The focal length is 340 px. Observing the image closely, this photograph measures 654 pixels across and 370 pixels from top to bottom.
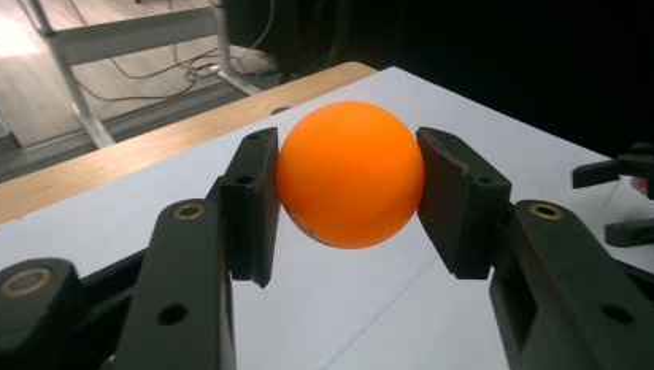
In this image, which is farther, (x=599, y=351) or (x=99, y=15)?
(x=99, y=15)

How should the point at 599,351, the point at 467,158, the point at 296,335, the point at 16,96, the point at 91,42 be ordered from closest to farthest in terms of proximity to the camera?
the point at 599,351 < the point at 467,158 < the point at 296,335 < the point at 91,42 < the point at 16,96

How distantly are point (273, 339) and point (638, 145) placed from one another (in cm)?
42.3

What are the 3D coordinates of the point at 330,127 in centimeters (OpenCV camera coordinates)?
(0.1, -1.7, 10.1)

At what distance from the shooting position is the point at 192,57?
7.433ft

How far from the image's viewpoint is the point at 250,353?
24.6cm

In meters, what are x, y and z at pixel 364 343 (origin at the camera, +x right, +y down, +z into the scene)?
(0.028, 0.120, 0.258)

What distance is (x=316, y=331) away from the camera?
0.862ft

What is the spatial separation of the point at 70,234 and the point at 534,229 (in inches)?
14.76

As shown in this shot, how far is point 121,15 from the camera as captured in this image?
9.065ft

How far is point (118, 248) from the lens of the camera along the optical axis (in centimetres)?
30.6

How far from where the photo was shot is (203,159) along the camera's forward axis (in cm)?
41.3

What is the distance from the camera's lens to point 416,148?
10.6 centimetres

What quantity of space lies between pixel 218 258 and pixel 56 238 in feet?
1.107

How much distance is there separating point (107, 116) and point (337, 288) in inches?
71.72

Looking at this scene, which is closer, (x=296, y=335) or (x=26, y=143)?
(x=296, y=335)

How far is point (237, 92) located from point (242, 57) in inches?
18.40

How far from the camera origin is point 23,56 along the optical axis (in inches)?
83.53

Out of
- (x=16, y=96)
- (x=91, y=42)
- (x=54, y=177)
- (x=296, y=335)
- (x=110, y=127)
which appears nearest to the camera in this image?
(x=296, y=335)

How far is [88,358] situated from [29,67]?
271.5 cm

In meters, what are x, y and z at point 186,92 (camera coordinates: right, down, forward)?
(-0.793, -0.520, 1.924)

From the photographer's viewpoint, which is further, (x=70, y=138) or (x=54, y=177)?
(x=70, y=138)

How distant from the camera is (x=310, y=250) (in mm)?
320
